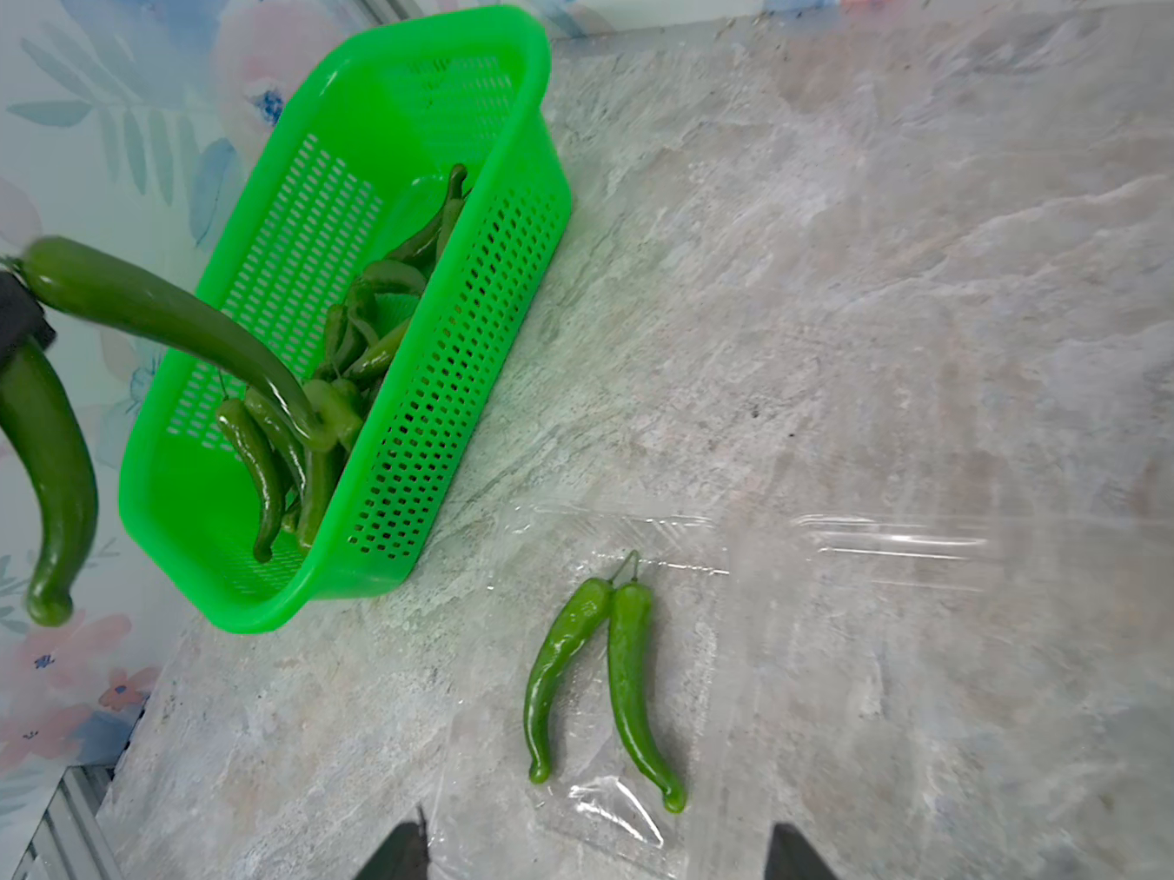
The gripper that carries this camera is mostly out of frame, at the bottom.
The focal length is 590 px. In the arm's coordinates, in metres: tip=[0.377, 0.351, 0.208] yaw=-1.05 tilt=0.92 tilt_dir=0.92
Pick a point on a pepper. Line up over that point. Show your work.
Pepper: at (25, 400)
Where the gripper would land: (809, 796)
Gap right in the image: about -0.182 m
Gap up in the image: about 0.108 m
Image right, in the arm's axes = (cos(yaw), sin(yaw)) = (cos(-1.05), sin(-1.05)) = (0.498, -0.867)
Image up, in the arm's axes = (-sin(yaw), cos(yaw)) = (0.867, 0.498)
Move = gap right * image right + gap up * image up = -0.182 * (0.498, -0.867) + 0.108 * (0.867, 0.498) = (0.003, 0.212) m
New position = tip + move = (0.377, 0.351) + (0.003, 0.212) = (0.380, 0.563) m
Distance to move = sqrt(0.003^2 + 0.212^2) = 0.212 m
Lined up to begin with (within 0.02 m)? 0.212 >= 0.02, so no
